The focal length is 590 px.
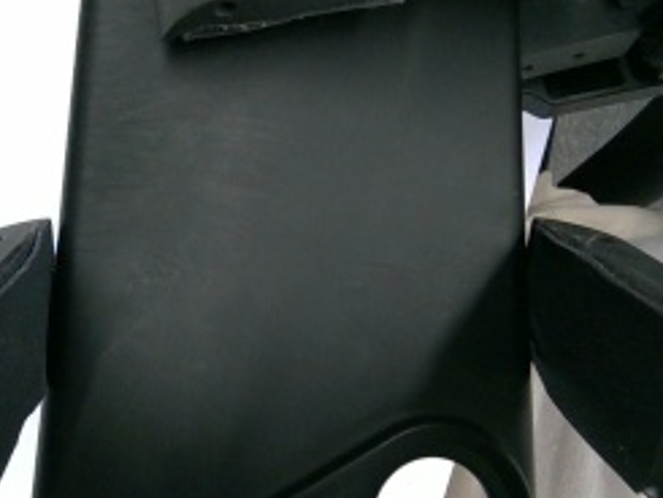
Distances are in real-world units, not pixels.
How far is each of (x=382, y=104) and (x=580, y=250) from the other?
0.035 metres

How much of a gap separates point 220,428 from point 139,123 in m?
0.046

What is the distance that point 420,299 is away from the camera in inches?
3.52

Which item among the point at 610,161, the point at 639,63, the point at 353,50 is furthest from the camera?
the point at 610,161

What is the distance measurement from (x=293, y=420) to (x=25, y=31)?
0.195 m

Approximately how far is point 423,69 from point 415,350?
4.3 cm

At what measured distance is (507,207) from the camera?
94 millimetres

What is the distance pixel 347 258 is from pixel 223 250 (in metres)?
0.018

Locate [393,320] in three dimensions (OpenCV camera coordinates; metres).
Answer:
(0.009, 0.011, 0.088)

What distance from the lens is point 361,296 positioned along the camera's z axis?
8.8 centimetres

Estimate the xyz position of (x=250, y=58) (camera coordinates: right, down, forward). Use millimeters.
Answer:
(-12, -29, 88)

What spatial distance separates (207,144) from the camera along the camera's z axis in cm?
8.6

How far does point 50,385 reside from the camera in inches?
3.18

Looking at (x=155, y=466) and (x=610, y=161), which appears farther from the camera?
(x=610, y=161)

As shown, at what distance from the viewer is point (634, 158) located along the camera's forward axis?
17.46 inches

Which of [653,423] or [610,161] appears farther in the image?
[610,161]

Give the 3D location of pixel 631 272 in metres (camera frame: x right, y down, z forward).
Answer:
(0.037, 0.003, 0.078)

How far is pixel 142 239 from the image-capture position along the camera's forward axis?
8.3 centimetres

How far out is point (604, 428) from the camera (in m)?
0.079

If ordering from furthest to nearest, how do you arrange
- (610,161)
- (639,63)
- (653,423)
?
1. (610,161)
2. (639,63)
3. (653,423)

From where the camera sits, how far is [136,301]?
82 mm

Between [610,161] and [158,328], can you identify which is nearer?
[158,328]

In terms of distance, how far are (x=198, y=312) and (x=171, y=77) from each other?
36mm
